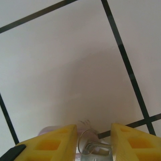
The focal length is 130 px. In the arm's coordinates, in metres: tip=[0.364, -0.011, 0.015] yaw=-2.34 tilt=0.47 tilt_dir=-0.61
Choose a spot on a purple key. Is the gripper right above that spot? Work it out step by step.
Purple key: at (91, 147)
Spot straight below the gripper: (94, 128)
Error right in the image ≈ -0.002 m
Error up in the image ≈ -0.013 m
Image right, in the arm's axes = (cos(yaw), sin(yaw)) = (cos(-2.34), sin(-2.34)) = (-0.696, -0.718)
Image up, in the arm's axes = (-sin(yaw), cos(yaw)) = (0.718, -0.696)
Move = error right × image right + error up × image up = -0.002 × (-0.696, -0.718) + (-0.013) × (0.718, -0.696) = (-0.008, 0.010) m
Target = tip + move = (0.364, -0.011) + (-0.008, 0.010) = (0.356, -0.001) m
Length of the move = √((-0.008)² + 0.010²) = 0.013 m
Lined up (within 0.02 m)? 0.013 < 0.02, so yes
